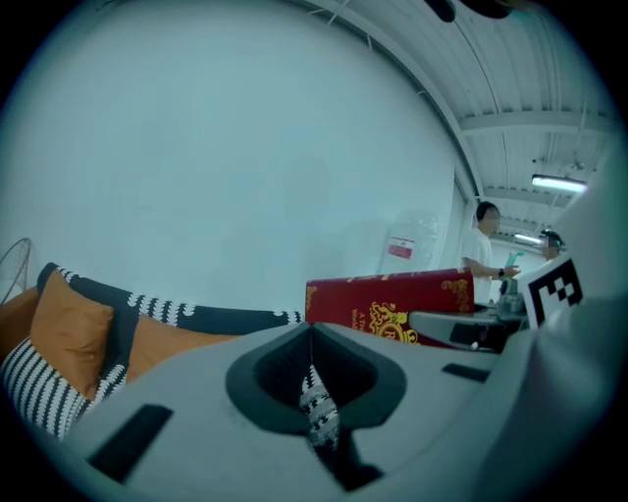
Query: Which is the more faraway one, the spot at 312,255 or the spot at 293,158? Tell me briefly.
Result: The spot at 312,255 is the more distant one.
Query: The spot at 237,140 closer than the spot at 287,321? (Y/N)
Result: Y.
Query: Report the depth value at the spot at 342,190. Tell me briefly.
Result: Estimated at 667 mm.
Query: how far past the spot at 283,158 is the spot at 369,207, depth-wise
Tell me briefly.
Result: By about 226 mm.
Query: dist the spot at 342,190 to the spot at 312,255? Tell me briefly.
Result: roughly 340 mm
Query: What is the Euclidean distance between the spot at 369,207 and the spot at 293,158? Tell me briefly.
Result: roughly 459 mm
